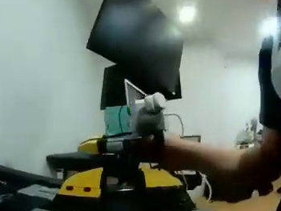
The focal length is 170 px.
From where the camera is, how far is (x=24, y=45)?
812 mm

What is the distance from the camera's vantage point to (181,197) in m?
0.08

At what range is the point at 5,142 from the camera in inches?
25.77

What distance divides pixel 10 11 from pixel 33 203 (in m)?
0.98

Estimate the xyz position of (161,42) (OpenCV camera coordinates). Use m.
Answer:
(0.107, -0.305, 0.783)

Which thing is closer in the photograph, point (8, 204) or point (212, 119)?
point (8, 204)

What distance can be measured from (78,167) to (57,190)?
0.93 meters

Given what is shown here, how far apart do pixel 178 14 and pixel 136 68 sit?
1762mm

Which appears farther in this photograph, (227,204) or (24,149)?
(227,204)

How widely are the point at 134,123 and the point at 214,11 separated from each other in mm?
2199

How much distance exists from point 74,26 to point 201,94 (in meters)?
2.08

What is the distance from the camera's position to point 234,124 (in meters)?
2.53

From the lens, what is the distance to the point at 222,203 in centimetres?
180.0

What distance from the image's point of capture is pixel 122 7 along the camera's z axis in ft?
1.80

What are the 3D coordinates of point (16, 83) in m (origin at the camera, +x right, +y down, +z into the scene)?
(-0.694, -0.112, 0.762)

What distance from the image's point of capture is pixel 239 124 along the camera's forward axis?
8.282ft

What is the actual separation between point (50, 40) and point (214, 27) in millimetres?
2166

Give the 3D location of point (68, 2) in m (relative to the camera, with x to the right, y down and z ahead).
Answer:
(-0.706, -1.037, 1.372)

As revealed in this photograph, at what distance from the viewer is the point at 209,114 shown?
256.6cm

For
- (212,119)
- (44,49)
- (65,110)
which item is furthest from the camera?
(212,119)

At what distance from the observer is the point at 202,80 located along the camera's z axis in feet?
8.63

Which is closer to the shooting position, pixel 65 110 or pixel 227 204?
pixel 65 110

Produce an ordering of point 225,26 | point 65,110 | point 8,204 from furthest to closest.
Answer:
point 225,26 > point 65,110 > point 8,204
